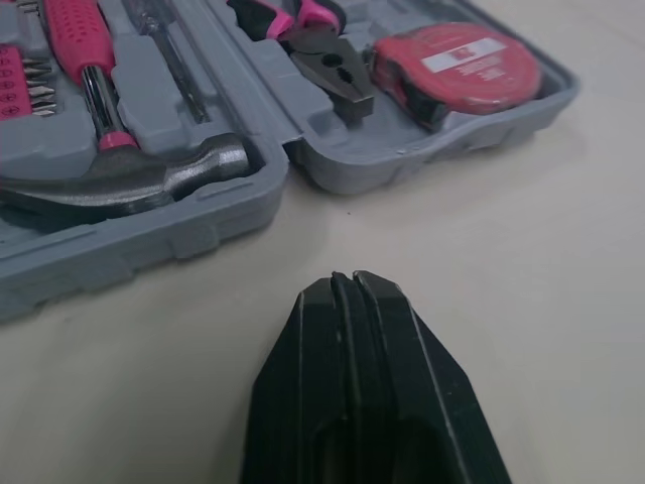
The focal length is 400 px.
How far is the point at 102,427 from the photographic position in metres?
0.097

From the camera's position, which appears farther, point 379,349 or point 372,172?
point 372,172

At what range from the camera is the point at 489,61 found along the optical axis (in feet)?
0.518

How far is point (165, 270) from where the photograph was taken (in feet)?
0.399

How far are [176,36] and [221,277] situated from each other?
11.4 cm

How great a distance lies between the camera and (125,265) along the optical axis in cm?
10.9

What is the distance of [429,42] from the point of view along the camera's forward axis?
167 mm

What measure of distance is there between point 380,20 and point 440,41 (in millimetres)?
49

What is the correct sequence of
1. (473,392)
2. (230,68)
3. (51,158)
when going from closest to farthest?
(473,392) → (51,158) → (230,68)

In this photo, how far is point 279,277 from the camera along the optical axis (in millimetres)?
124

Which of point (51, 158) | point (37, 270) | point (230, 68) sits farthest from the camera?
point (230, 68)

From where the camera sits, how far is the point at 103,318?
11.2cm

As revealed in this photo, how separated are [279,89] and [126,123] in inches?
2.15

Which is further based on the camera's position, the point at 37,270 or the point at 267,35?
the point at 267,35

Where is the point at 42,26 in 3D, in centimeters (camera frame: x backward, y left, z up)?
(-16.9, 11.9, 9.1)

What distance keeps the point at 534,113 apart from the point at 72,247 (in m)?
0.160

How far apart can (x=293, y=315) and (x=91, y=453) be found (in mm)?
64

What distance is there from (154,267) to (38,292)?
0.098 ft

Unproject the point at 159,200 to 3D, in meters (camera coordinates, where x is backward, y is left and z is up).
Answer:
(-0.114, 0.047, 0.012)

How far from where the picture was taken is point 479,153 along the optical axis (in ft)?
0.537

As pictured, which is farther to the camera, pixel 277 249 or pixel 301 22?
pixel 301 22

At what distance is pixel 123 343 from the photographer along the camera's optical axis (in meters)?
0.109

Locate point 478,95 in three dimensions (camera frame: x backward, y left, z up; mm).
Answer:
(-146, -57, 54)
